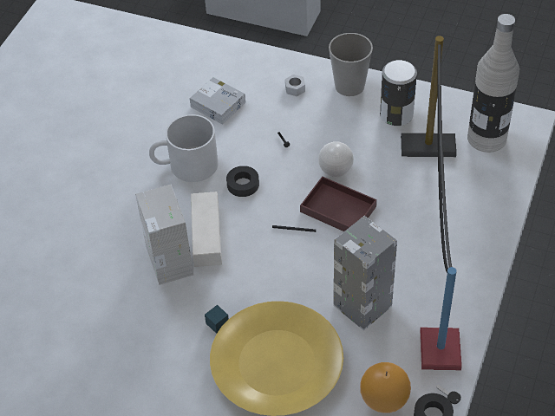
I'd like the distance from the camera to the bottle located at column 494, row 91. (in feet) 6.6 ft
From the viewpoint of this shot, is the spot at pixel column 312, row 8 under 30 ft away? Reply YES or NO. YES
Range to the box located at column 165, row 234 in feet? 6.1 ft
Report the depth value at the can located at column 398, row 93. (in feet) 6.9 ft
